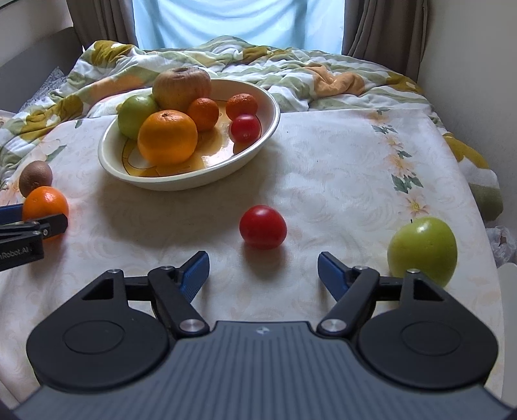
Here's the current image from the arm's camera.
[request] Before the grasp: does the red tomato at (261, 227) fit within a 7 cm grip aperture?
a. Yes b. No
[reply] a.
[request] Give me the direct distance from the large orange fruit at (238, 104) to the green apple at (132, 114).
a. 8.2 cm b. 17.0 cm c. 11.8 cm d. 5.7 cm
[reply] c.
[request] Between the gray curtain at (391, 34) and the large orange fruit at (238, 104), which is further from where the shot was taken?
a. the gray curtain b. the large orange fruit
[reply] a.
